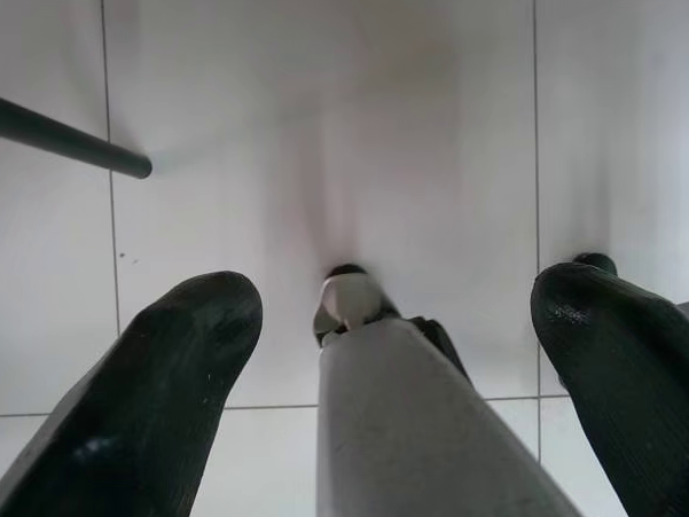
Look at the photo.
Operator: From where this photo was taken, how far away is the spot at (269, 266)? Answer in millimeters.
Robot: Roughly 620 millimeters
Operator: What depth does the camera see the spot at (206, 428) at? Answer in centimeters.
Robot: Roughly 7.9 centimeters
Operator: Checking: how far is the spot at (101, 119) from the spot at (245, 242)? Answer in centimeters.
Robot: Roughly 24.3 centimeters
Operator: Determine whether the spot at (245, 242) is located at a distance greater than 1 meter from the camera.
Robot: Nope
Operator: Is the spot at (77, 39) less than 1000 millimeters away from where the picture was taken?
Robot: Yep
